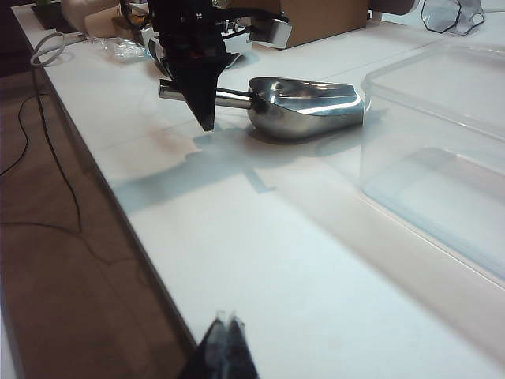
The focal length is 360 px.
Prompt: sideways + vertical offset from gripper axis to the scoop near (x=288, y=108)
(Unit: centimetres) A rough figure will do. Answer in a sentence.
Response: Aligning the claw with the scoop near (x=288, y=108) in the gripper frame takes 4 centimetres to the right and 5 centimetres down.

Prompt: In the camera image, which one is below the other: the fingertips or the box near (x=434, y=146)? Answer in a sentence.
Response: In the camera image, the fingertips are below the box near (x=434, y=146).

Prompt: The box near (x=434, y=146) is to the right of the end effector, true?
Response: yes

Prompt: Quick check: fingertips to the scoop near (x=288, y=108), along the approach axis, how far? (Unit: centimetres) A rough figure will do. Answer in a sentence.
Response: Only counting the approach direction, the scoop near (x=288, y=108) is forward of the fingertip plane by 32 centimetres.

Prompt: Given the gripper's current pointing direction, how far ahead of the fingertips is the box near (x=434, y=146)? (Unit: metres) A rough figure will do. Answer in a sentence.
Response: To be level with the box near (x=434, y=146), the gripper must still advance 0.19 metres.

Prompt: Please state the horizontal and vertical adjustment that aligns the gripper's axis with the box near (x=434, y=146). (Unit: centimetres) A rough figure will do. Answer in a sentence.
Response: The in-plane displacement from the gripper axis to the box near (x=434, y=146) amounts to 14 centimetres to the right and 3 centimetres down.

